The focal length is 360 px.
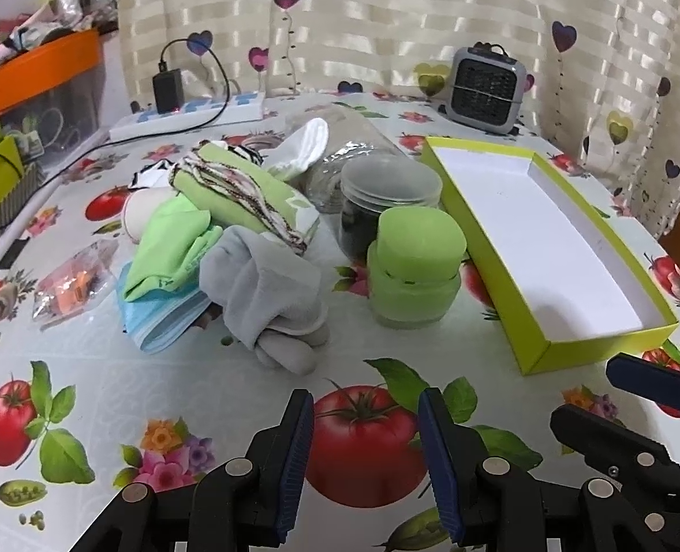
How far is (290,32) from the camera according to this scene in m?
0.498

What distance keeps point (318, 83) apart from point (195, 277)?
1.759ft

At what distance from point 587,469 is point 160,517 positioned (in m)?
0.207

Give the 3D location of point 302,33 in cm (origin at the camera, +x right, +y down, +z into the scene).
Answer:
(-6.9, -41.3, 50.1)

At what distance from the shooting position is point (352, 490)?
0.145m

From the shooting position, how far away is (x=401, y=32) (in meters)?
0.515

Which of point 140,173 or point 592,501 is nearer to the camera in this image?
point 592,501

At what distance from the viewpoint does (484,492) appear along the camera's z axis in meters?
0.066

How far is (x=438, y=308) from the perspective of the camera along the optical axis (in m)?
0.205

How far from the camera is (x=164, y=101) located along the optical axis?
18.14 inches

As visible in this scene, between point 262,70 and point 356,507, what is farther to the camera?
point 262,70

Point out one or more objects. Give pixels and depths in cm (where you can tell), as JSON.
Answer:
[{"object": "blue face masks", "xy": [163, 319], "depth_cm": 19.1}, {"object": "green-lidded jar", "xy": [417, 267], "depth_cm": 18.0}, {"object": "clear tub", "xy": [391, 192]}, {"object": "grey sock", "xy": [272, 290], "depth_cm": 17.3}, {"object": "green cloth", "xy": [171, 250], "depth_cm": 19.1}]

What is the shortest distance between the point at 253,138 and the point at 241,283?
1.058ft

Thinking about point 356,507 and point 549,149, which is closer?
point 356,507

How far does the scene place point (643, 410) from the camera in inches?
6.52

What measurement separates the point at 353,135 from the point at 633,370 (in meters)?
0.255

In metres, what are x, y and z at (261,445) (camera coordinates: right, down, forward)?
(-0.022, 0.046, 0.089)

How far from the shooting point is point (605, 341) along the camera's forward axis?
0.174 meters
